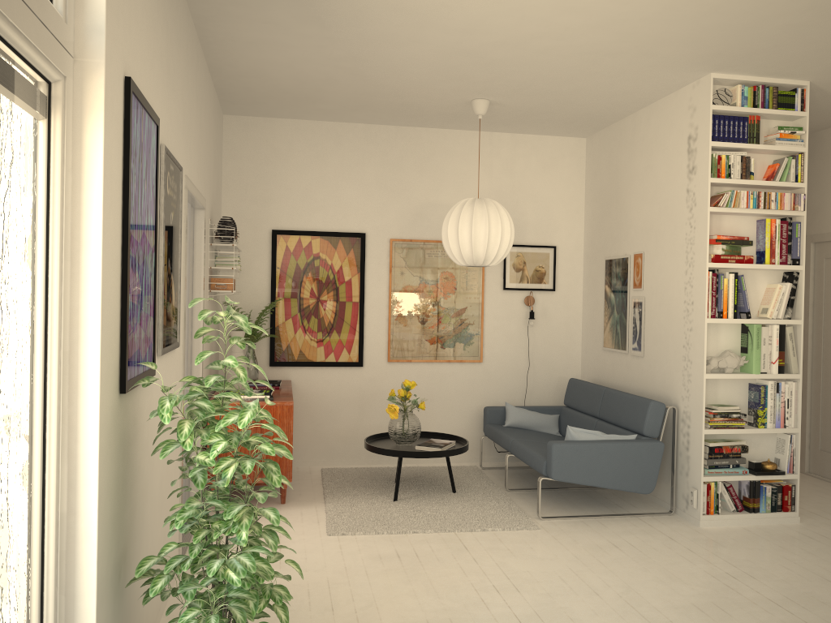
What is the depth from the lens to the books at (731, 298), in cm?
473.1
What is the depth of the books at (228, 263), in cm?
548.6
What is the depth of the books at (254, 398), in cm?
484.7
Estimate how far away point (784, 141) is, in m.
4.795
